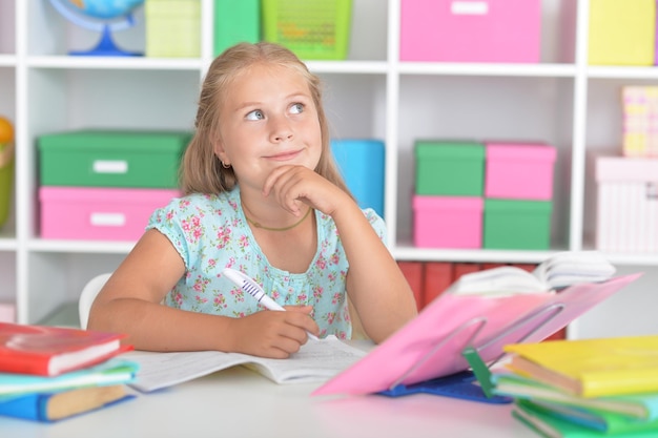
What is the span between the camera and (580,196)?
8.53ft

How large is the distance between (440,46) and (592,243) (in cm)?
67

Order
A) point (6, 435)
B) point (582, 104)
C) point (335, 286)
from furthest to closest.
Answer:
point (582, 104)
point (335, 286)
point (6, 435)

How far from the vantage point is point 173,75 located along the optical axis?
9.88ft

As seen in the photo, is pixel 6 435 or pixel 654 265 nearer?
pixel 6 435

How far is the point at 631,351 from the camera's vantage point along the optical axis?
983 millimetres

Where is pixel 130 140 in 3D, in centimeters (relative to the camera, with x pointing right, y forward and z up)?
(-51, 264, 20)

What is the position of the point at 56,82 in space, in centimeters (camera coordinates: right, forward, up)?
(-77, 287, 38)

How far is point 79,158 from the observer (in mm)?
2662

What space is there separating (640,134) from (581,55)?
0.82 feet

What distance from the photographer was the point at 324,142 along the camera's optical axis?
177cm

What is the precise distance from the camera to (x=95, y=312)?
1.36 metres

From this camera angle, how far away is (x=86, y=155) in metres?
2.66

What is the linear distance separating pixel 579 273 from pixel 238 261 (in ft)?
2.57

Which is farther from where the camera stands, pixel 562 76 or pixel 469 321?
pixel 562 76

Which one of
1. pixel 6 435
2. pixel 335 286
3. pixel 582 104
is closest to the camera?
pixel 6 435

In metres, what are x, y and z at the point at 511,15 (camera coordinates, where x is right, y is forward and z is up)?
(0.46, 2.57, 0.51)

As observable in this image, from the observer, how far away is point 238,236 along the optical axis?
167cm

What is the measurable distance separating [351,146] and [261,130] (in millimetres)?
1063

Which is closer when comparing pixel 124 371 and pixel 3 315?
pixel 124 371

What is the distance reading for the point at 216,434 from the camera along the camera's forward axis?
90cm

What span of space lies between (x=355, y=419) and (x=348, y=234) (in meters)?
0.54

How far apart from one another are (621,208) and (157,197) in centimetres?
119
